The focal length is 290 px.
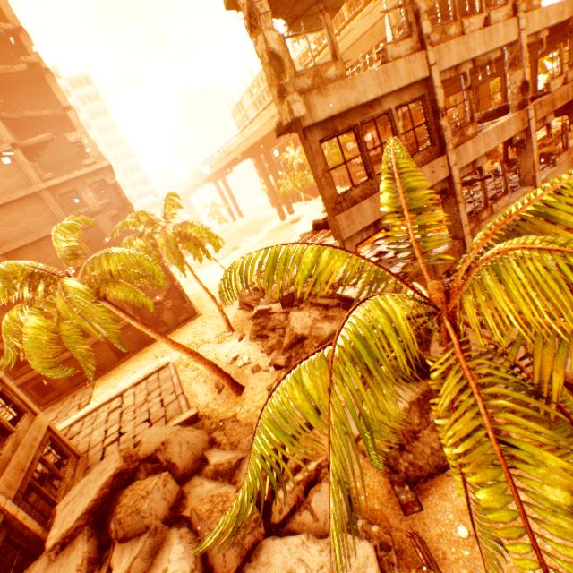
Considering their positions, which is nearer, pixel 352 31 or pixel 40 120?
pixel 40 120

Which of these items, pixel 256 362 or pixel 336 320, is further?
pixel 256 362

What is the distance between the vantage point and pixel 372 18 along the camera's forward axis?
88.6 ft

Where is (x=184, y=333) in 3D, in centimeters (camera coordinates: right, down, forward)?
(-942, 436, 2656)

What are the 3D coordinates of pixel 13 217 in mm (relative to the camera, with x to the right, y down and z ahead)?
(-20845, -5305, 21906)

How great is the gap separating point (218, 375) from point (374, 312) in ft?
42.3

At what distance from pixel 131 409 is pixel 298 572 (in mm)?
14329

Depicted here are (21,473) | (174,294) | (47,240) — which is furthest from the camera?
(174,294)

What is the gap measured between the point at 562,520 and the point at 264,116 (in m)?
56.8

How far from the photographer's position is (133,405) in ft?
57.4

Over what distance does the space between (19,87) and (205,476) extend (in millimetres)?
35209

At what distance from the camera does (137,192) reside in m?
65.6

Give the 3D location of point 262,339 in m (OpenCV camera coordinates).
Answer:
(-1.48, 3.31, 17.81)

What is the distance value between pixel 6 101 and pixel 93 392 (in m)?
27.6

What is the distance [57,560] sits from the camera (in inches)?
325

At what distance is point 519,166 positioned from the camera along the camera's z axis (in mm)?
12078

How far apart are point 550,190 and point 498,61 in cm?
1910

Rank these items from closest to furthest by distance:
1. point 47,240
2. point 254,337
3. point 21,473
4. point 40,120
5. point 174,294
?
point 21,473 → point 254,337 → point 47,240 → point 40,120 → point 174,294

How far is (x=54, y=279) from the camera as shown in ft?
39.1

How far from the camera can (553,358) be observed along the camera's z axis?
261 cm

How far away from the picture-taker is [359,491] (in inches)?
334

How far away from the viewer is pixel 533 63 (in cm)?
1450

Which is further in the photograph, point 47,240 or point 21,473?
point 47,240
